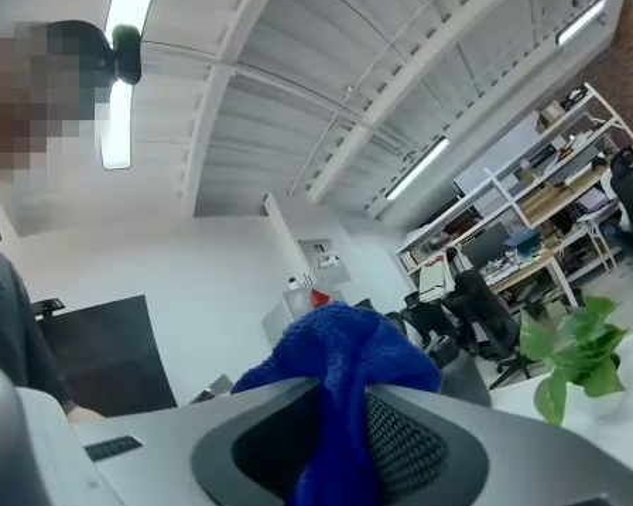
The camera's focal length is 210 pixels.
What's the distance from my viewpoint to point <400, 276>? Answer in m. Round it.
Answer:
3.31 metres
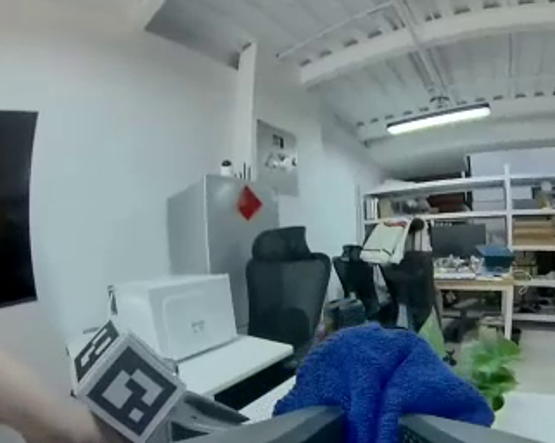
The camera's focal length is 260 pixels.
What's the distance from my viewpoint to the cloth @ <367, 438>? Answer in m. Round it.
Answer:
0.08 metres
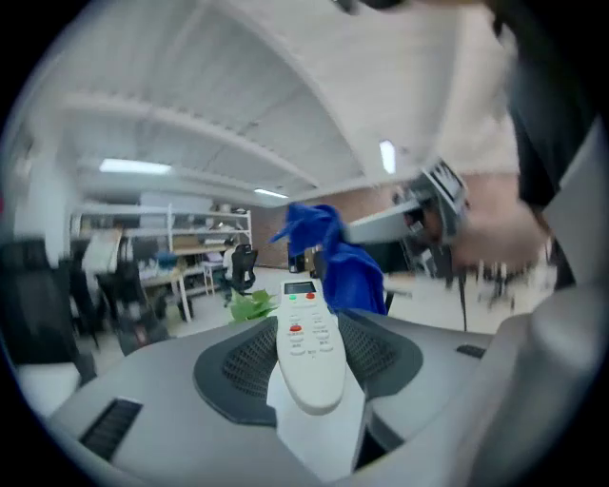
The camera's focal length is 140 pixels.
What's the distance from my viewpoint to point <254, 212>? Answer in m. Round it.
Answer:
5.92 metres
